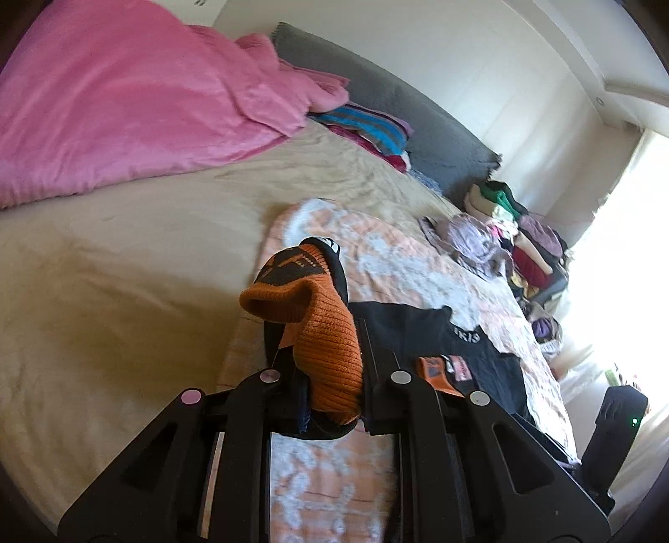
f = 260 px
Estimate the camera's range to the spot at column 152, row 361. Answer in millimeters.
Around 164mm
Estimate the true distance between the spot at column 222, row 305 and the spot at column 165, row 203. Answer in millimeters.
Around 190mm
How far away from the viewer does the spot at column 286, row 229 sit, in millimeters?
Around 394mm
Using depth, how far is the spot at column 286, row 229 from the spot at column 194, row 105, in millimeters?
Around 270mm
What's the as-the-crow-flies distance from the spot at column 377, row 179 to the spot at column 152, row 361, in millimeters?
Around 1032mm
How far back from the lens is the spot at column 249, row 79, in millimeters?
Around 457mm
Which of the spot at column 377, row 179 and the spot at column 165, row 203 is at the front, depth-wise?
The spot at column 165, row 203
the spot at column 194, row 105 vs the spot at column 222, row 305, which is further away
The spot at column 194, row 105
